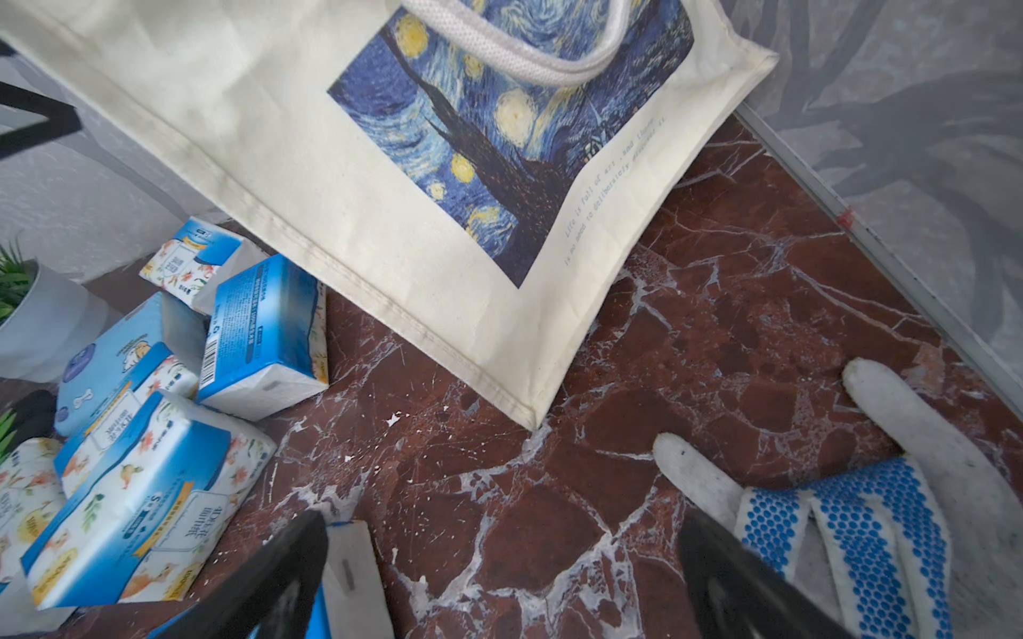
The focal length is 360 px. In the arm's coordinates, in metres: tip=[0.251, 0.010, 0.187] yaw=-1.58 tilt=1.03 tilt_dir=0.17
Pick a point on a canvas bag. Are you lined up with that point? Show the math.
Canvas bag: at (463, 191)
Going straight down, the gripper lands at: (581, 542)
Gap right in the picture ≈ -0.031 m
Gap up in the picture ≈ 0.159 m
Picture right, in the arm's axes = (cos(yaw), sin(yaw)) = (cos(-1.58), sin(-1.58)) = (-0.009, -1.000)
Picture up, in the arm's axes = (-sin(yaw), cos(yaw)) = (1.000, -0.009)
Move = gap right * picture right + gap up * picture up = -0.031 * (-0.009, -1.000) + 0.159 * (1.000, -0.009) = (0.159, 0.030) m
Target = tip + move = (0.251, 0.010) + (0.159, 0.030) = (0.410, 0.040) m
Distance to move = sqrt(0.159^2 + 0.030^2) = 0.162 m
Lined up (within 0.02 m)? 0.162 >= 0.02, so no
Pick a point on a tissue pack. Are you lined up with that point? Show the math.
Tissue pack: at (264, 360)
Going straight down, the gripper lands at: (581, 542)
Gap right in the picture ≈ -0.248 m
Gap up in the picture ≈ 0.126 m
Picture right, in the arm's axes = (cos(yaw), sin(yaw)) = (cos(-1.58), sin(-1.58)) = (-0.009, -1.000)
Picture up, in the arm's axes = (-sin(yaw), cos(yaw)) = (1.000, -0.009)
Move = gap right * picture right + gap up * picture up = -0.248 * (-0.009, -1.000) + 0.126 * (1.000, -0.009) = (0.128, 0.247) m
Target = tip + move = (0.251, 0.010) + (0.128, 0.247) = (0.379, 0.257) m
Distance to move = sqrt(0.128^2 + 0.247^2) = 0.278 m
Lined up (within 0.02 m)? 0.278 >= 0.02, so no
